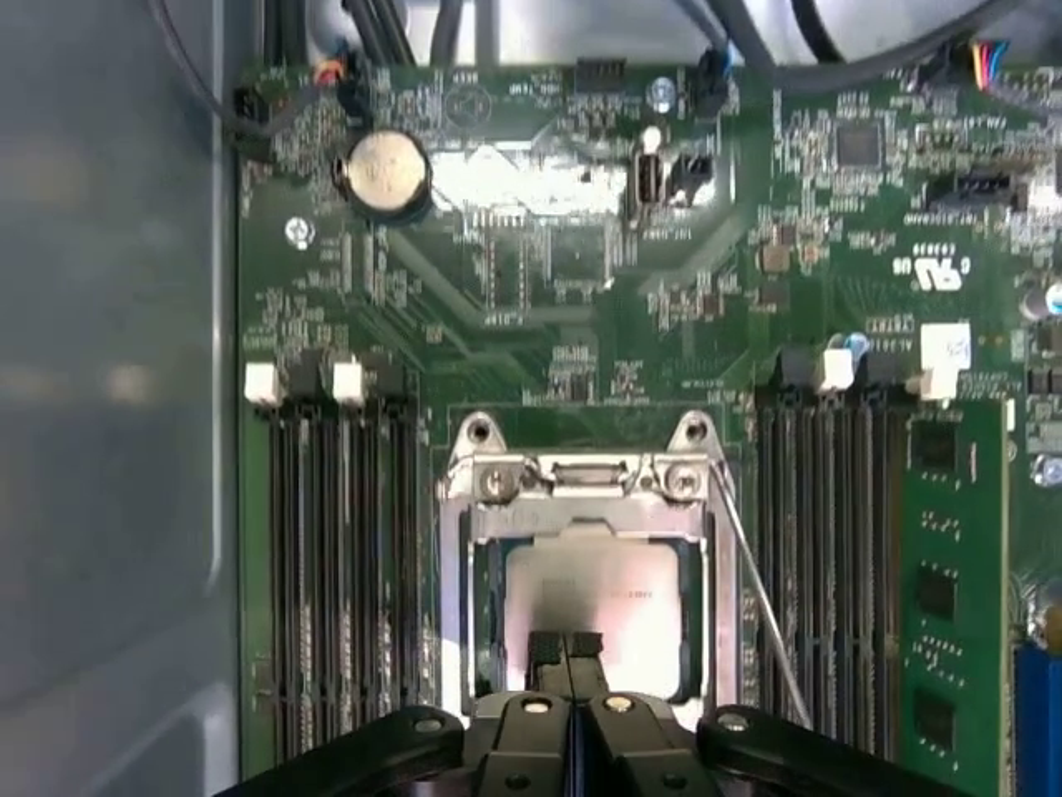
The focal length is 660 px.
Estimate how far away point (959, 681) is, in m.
0.15
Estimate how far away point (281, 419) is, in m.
0.16
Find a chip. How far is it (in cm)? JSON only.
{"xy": [857, 136], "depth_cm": 17.2}
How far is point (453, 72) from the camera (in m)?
0.17
